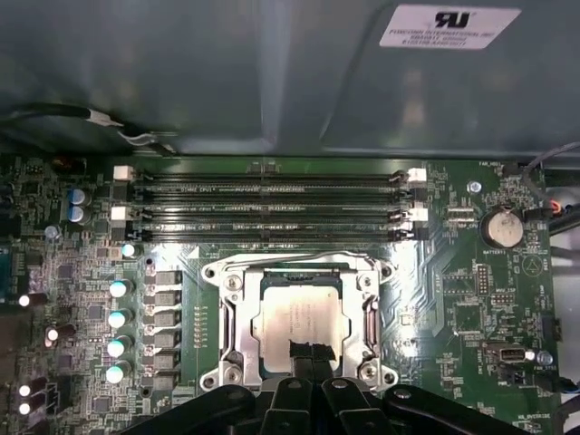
distance from camera to the spot at column 425, row 214?
A. 31.3 centimetres
B. 18.3 centimetres
Answer: B
Could you estimate how far the green motherboard at pixel column 453, row 300 is from the camera?
A. 28.5 centimetres
B. 41.1 centimetres
C. 19.8 centimetres
D. 13.8 centimetres
Answer: C
Camera-to-cpu at pixel column 299, row 313 range?
A. 18.4 centimetres
B. 9.8 centimetres
C. 5.3 centimetres
Answer: A
How far does the camera sit from the square metal-framed socket at pixel column 237, row 313?
A. 5.5 centimetres
B. 34.0 centimetres
C. 10.1 centimetres
D. 18.5 centimetres
Answer: D
What's the range from the camera to the spot at column 158, row 201?
A. 19.0 centimetres
B. 35.9 centimetres
C. 67.9 centimetres
Answer: A
What's the z-distance of the spot at column 560, row 326 from the camera?
A. 10.0 centimetres
B. 19.5 centimetres
C. 5.2 centimetres
D. 37.8 centimetres
Answer: B
